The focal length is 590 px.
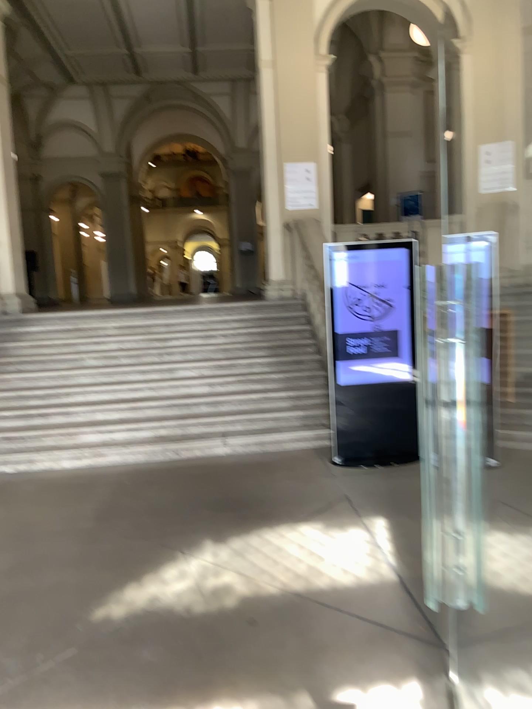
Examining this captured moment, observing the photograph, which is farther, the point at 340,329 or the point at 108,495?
the point at 340,329

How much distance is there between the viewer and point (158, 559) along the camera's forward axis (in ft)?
11.0

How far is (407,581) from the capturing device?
293 centimetres

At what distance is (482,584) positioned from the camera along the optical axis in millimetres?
2729

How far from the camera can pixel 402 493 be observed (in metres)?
4.14

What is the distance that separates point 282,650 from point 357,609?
0.46m

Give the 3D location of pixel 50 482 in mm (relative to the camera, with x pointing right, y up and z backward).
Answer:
(-1738, -1094, -4785)

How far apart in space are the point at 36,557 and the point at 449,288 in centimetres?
287

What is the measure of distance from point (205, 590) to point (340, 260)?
288 cm

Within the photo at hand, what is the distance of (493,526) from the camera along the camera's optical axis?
356 cm

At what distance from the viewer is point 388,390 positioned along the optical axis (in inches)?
191

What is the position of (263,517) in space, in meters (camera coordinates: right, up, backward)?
(-0.01, -1.12, -3.88)

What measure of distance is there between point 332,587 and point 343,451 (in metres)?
2.00

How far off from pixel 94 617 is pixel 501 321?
3.51 metres

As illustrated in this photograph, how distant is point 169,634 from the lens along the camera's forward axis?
2.60 metres

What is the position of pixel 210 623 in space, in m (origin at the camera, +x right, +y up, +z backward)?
(-0.25, -1.25, -2.68)

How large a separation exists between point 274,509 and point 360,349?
161cm

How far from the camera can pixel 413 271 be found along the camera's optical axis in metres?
4.88

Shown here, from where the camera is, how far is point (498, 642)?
95.9 inches
